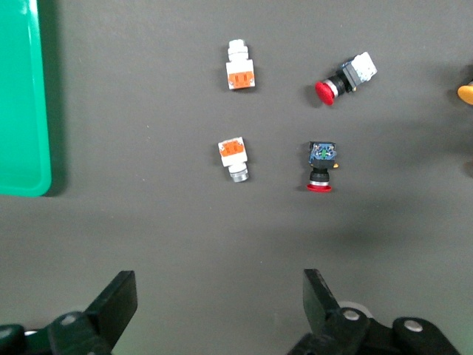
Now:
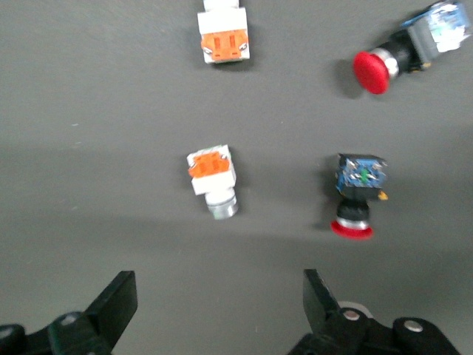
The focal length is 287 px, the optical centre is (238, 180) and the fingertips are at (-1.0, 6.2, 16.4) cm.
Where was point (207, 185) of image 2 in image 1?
[230, 160]
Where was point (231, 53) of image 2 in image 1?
[244, 84]
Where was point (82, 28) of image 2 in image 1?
[155, 69]
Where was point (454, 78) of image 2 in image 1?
[375, 94]
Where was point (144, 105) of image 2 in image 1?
[191, 114]
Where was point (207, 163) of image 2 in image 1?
[230, 147]
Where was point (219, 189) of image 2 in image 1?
[237, 163]
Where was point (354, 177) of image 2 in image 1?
[318, 154]
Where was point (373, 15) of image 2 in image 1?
[325, 60]
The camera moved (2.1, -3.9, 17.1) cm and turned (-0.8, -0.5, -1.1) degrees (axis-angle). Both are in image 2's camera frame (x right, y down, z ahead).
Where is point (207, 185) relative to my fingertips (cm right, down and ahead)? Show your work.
In image 1: (230, 160)
Lens distortion: small
Corrected for the turn = (230, 160) rotated by (0.8, 0.5, 1.1) degrees = (233, 156)
Parallax in y = 156 - 185 = -29 px
Pixels from centre = 156 - 180 = -24 px
Depth = (focal length * move down - pixels from centre * move ahead) / parallax = (287 * (-3.9) - (-24) * 17.1) / (-29) = (-1119.3 - (-410.4)) / (-29) = -708.9 / (-29) = 24.4 cm
Right of the camera = (x - centre x) * depth / focal length = (207 - 238) * 24.4 / 287 = -2.6 cm
Down from the camera = (y - centre y) * depth / focal length = (185 - 180) * 24.4 / 287 = 0.4 cm
Offset = (right, down, depth) - fingertips = (-2.6, 0.4, 24.4) - (-1.0, 6.2, 16.4) = (-1.6, -5.8, 8.0) cm
Between the fingers? no
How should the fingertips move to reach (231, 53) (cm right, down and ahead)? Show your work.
In image 1: (244, 84)
Lens distortion: small
Corrected for the turn = (244, 84) rotated by (0.8, 0.5, 1.1) degrees = (248, 80)
Parallax in y = 80 - 53 = 27 px
Pixels from centre = 80 - 180 = -100 px
Depth = (focal length * move down - pixels from centre * move ahead) / parallax = (287 * (-3.9) - (-100) * 17.1) / 27 = (-1119.3 - (-1710)) / 27 = 590.7 / 27 = 21.9 cm
Right of the camera = (x - centre x) * depth / focal length = (231 - 238) * 21.9 / 287 = -0.5 cm
Down from the camera = (y - centre y) * depth / focal length = (53 - 180) * 21.9 / 287 = -9.7 cm
Offset = (right, down, depth) - fingertips = (-0.5, -9.7, 21.9) - (-1.0, 6.2, 16.4) = (0.5, -15.9, 5.5) cm
Between the fingers? no
